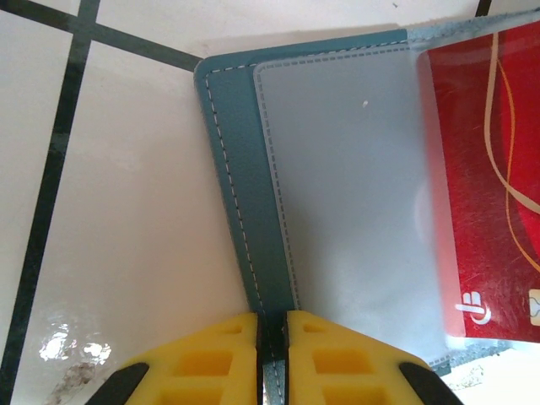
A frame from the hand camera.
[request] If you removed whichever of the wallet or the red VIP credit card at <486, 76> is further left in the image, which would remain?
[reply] the red VIP credit card
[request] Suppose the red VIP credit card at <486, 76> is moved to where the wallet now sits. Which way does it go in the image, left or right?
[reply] left
